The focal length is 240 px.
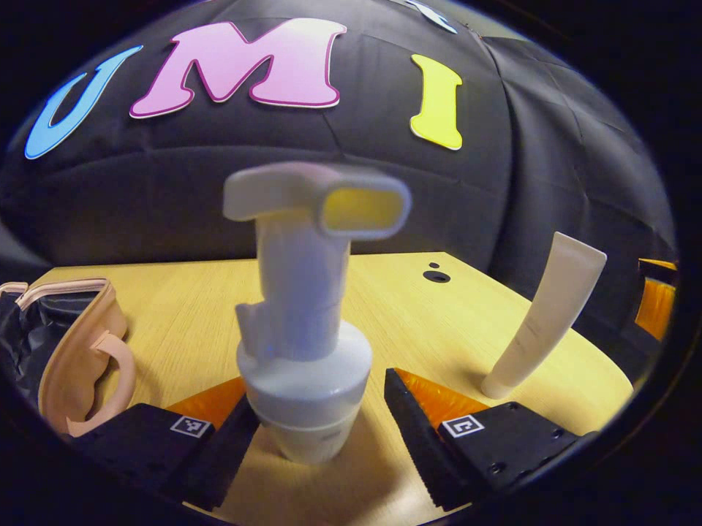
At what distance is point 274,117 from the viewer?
0.910 ft

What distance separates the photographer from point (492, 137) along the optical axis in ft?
1.38

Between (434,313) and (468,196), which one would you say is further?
(468,196)

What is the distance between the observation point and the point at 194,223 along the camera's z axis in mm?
340

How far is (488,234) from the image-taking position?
575 mm

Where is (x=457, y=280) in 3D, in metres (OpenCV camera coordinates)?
(0.207, 0.037, 0.428)

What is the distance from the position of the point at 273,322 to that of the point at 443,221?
512mm

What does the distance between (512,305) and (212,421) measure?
17.81 inches

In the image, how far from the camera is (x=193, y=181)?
0.29 metres

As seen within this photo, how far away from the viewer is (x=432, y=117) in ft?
1.17

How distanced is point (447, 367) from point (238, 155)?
0.42m

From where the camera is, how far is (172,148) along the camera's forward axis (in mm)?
244

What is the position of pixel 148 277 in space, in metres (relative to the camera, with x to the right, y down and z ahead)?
(-0.358, 0.028, 0.305)

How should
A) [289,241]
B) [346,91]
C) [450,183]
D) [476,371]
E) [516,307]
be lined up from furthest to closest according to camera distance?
[450,183] → [516,307] → [346,91] → [476,371] → [289,241]

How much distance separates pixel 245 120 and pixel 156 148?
0.15 metres

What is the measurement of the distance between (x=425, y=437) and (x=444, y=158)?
0.50 metres

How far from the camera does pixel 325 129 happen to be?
315 millimetres

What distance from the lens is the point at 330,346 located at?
82mm

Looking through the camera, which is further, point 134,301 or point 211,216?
point 211,216

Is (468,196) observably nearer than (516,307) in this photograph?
No

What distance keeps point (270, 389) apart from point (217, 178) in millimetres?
361

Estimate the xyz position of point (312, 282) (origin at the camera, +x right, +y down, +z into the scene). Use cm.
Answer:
(-1.1, 0.6, 6.6)

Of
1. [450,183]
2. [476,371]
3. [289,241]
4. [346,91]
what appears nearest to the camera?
[289,241]
